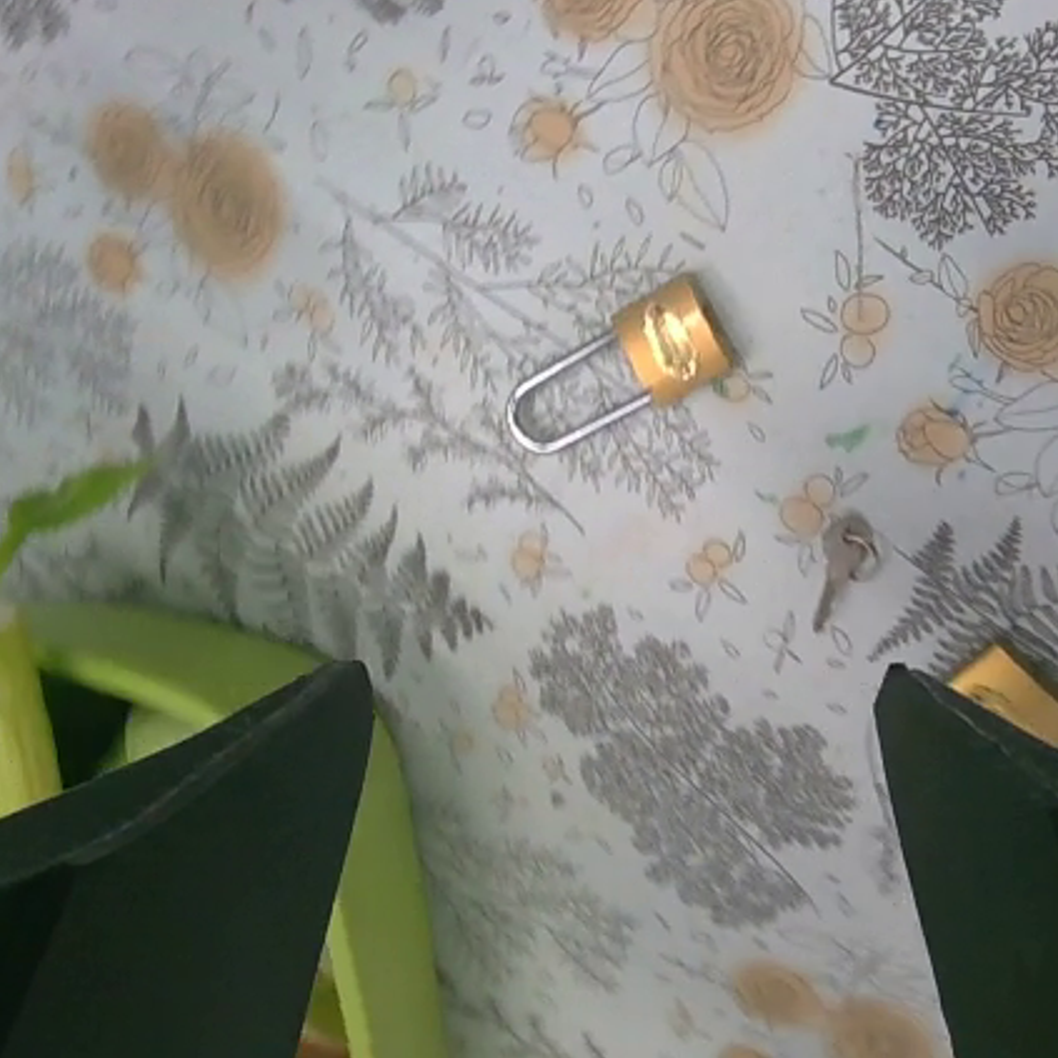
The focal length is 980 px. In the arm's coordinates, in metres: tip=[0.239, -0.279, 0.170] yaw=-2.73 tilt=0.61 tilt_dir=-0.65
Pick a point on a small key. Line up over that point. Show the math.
Small key: at (849, 536)
Spot straight below the gripper: (803, 458)
Gap right in the image ≈ 0.014 m
Gap up in the image ≈ -0.023 m
Image right, in the arm's axes = (cos(yaw), sin(yaw)) = (cos(-2.73), sin(-2.73)) = (-0.916, -0.400)
Image up, in the arm's axes = (-sin(yaw), cos(yaw)) = (0.400, -0.916)
Move = gap right × image right + gap up × image up = 0.014 × (-0.916, -0.400) + (-0.023) × (0.400, -0.916) = (-0.022, 0.015) m
New position = tip + move = (0.239, -0.279) + (-0.022, 0.015) = (0.217, -0.264) m
Length of the move = √((-0.022)² + 0.015²) = 0.027 m
Lined up before the move (within 0.02 m)? 0.027 ≥ 0.02, so no
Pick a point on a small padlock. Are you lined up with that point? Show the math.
Small padlock: at (671, 338)
Spot straight below the gripper: (803, 458)
Gap right in the image ≈ -0.038 m
Gap up in the image ≈ 0.034 m
Image right, in the arm's axes = (cos(yaw), sin(yaw)) = (cos(-2.73), sin(-2.73)) = (-0.916, -0.400)
Image up, in the arm's axes = (-sin(yaw), cos(yaw)) = (0.400, -0.916)
Move = gap right × image right + gap up × image up = -0.038 × (-0.916, -0.400) + 0.034 × (0.400, -0.916) = (0.048, -0.016) m
New position = tip + move = (0.239, -0.279) + (0.048, -0.016) = (0.287, -0.295) m
Length of the move = √(0.048² + (-0.016)²) = 0.051 m
Lined up (within 0.02 m)? 0.051 ≥ 0.02, so no
